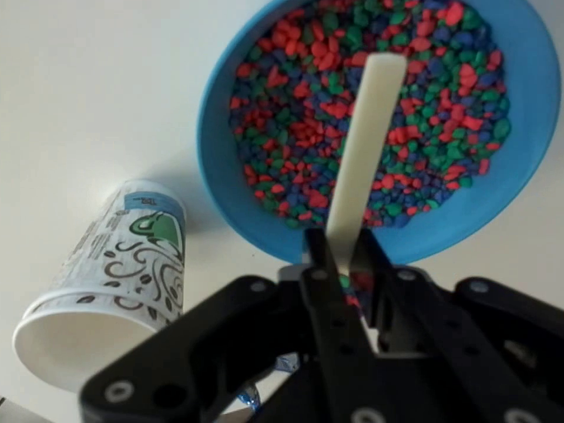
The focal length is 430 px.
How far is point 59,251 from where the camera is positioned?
0.345m

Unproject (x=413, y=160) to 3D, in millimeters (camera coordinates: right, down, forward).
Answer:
(75, -29, 251)

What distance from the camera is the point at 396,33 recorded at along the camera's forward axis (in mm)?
211

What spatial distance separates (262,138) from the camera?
0.255m

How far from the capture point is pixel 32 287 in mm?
373

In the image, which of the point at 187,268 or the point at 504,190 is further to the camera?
the point at 187,268

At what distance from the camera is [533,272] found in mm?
374

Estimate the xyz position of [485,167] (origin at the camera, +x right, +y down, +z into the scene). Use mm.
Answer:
(114, -25, 249)

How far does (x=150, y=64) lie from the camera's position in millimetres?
251

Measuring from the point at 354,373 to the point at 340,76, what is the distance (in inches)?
6.77

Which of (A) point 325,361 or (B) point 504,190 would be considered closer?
(A) point 325,361

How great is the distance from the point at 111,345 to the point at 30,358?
0.150ft

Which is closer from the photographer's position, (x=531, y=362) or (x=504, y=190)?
(x=531, y=362)

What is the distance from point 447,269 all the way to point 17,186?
13.52 inches

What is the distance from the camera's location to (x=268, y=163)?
10.35 inches

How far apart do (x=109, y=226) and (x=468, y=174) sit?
0.713 feet

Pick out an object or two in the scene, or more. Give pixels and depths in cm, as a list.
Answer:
- white spoon [367, 153]: 14.3 cm

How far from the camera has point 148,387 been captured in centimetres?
8.3
